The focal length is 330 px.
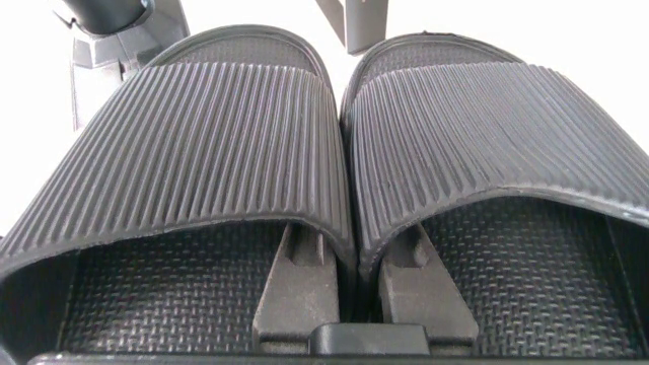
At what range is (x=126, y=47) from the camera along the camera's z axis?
39.7 centimetres

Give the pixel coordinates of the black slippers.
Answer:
(223, 142)

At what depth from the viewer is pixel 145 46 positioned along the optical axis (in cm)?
40.5
